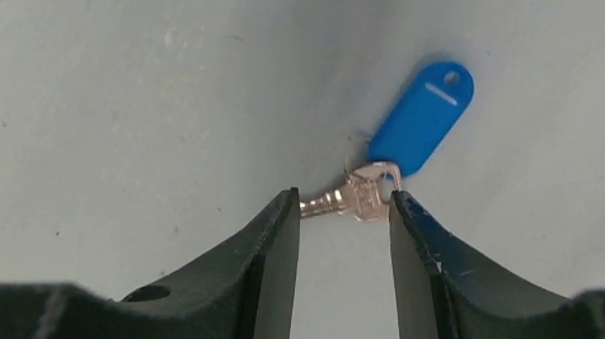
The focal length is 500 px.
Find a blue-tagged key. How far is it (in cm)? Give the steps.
Location: (436, 98)
Edges: (391, 160), (460, 64)
Span in the image = sqrt((460 - 391)^2 + (160 - 64)^2) = 118 px
Actual span: about 4.1 cm
Depth = focal length * actual span / span in the image = 500 * 4.1 / 118 = 17.4 cm
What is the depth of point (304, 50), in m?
0.165
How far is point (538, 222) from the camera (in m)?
0.198
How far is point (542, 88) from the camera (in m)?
0.179
